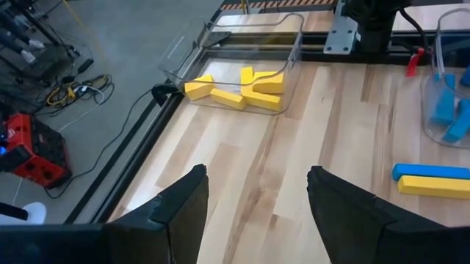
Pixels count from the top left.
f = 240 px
Ignoring left-right and up-down, how far ahead of the fingers along the gripper's axis is the small rectangular blue block near (404, 169)?
about 7in
Ignoring left-right and up-down, how far ahead of the fingers along the gripper's axis is the yellow block near (431, 186)?
about 6in
Which direction and how far sideways to align the fingertips with the yellow block near (431, 186)?
right by 9in
left or right of the gripper, the small rectangular blue block near (404, 169)?
right
